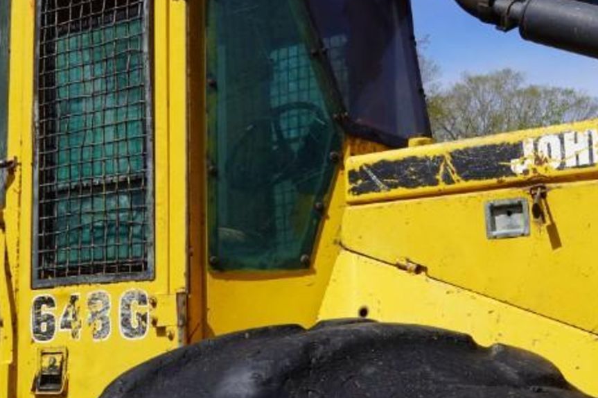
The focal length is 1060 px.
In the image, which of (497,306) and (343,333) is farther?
(497,306)

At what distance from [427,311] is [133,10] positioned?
1278mm

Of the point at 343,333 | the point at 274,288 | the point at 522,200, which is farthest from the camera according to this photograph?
the point at 274,288

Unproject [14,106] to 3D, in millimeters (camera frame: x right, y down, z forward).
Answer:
(-915, -298, 3422)

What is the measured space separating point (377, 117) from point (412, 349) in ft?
5.00

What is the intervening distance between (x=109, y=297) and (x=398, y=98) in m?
1.21

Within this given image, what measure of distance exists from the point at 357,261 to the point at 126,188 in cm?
72

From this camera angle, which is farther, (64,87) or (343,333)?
(64,87)

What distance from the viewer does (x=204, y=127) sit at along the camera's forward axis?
3.00m

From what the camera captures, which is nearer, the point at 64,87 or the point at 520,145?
the point at 520,145

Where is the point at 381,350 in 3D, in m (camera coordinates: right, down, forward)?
(0.15, 0.28, 2.00)

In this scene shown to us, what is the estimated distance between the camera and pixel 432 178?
2.73 meters

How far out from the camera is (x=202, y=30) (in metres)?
3.06

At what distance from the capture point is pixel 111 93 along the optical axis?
3198mm

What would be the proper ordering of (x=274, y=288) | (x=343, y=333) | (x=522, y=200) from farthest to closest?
(x=274, y=288), (x=522, y=200), (x=343, y=333)

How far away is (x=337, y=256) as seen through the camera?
9.95ft

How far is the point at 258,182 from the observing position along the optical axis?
121 inches

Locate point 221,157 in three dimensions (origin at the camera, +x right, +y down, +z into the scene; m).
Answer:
(-0.22, -0.12, 3.02)

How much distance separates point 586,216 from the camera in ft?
8.07

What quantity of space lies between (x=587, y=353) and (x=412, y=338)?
577mm

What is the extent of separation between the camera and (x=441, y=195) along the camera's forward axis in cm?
271

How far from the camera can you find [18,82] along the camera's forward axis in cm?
342

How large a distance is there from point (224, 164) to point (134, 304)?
467mm
